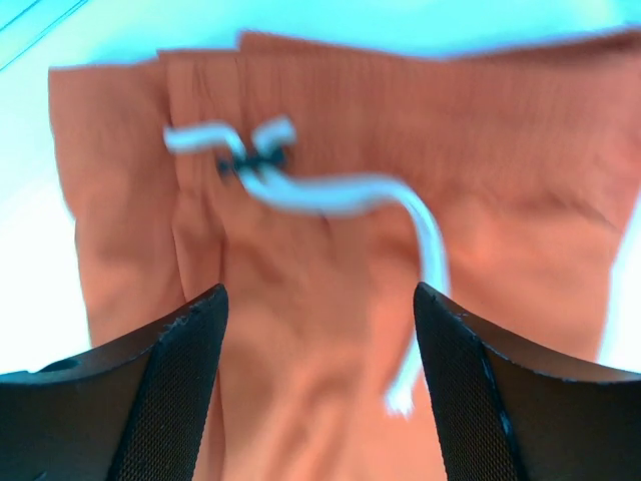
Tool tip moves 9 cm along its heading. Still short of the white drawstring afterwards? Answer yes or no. no
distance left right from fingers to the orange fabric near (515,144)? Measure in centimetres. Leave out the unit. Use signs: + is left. -9.6
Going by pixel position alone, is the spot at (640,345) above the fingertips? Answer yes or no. no
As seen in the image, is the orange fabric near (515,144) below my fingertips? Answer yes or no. no
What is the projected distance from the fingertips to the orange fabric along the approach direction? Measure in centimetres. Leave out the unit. 7.3
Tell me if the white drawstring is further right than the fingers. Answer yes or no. yes
